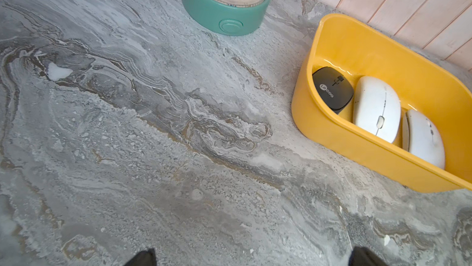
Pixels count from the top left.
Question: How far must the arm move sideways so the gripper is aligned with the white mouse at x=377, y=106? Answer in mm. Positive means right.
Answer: +153

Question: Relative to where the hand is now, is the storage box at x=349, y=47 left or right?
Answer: right

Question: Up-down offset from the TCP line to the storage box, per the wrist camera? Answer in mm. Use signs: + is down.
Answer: -65

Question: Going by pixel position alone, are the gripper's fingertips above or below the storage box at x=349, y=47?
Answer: below

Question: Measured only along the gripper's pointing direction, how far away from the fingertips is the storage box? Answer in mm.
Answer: 247

